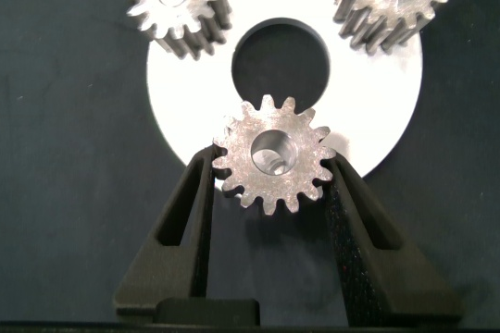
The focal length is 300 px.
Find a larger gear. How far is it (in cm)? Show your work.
Pixel: (269, 141)
Edges: (240, 202), (310, 108)
Size in the image = √((310 − 240)² + (202 − 108)²) = 117 px
Physical size ≈ 4.1 cm
Depth = focal length × physical size / size in the image = 300 × 4.1 / 117 = 10.5 cm
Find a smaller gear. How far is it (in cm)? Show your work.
Pixel: (182, 23)
Edges: (140, 29), (221, 29)
Size in the image = 221 − 140 = 81 px
Physical size ≈ 3.8 cm
Depth = focal length × physical size / size in the image = 300 × 3.8 / 81 = 14.1 cm
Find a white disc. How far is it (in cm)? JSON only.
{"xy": [364, 106], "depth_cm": 15.2}
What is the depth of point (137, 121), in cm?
16.6
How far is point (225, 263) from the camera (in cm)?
16.6
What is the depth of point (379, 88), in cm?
15.1
